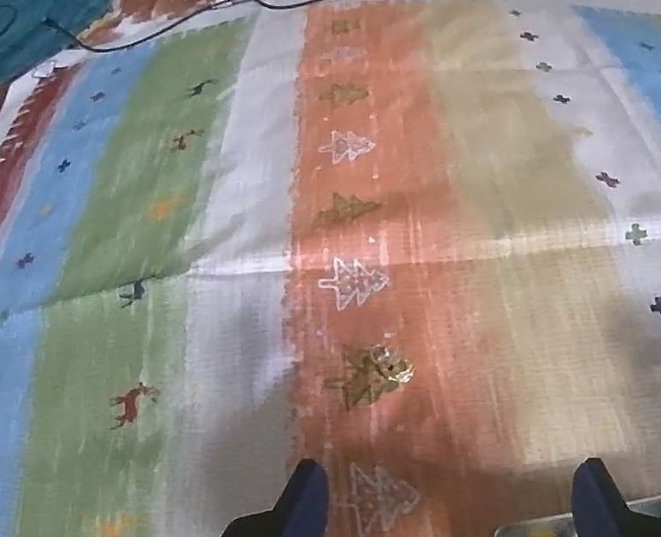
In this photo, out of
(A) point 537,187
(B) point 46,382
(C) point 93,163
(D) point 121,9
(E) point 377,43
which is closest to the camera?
(B) point 46,382

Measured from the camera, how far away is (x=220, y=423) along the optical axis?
276 millimetres

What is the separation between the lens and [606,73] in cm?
44.7

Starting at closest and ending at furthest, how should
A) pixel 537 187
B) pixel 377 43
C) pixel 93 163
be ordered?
pixel 537 187
pixel 93 163
pixel 377 43

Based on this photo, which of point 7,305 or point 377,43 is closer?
point 7,305

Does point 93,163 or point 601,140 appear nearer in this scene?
point 601,140

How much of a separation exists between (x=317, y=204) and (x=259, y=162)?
71 mm

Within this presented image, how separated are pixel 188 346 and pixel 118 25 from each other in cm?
57.4

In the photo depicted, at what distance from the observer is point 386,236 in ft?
1.14

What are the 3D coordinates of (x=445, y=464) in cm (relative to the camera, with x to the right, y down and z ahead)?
(5.6, 9.8, 24.8)

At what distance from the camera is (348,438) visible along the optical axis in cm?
26.1

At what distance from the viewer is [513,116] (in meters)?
0.41

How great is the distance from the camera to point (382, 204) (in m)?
0.37

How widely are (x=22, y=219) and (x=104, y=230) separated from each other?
114mm

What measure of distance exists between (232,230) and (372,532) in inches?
8.72

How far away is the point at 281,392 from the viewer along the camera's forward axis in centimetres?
28.3

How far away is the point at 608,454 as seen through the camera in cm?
23.5

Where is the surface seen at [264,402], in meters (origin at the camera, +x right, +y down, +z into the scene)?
(-0.037, 0.071, 0.280)

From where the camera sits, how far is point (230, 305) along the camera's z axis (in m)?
0.32

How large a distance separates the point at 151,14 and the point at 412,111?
464 mm

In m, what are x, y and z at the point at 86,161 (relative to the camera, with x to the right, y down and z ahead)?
(-0.233, -0.105, 0.458)

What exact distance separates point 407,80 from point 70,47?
0.50 meters

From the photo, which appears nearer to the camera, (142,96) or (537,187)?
(537,187)
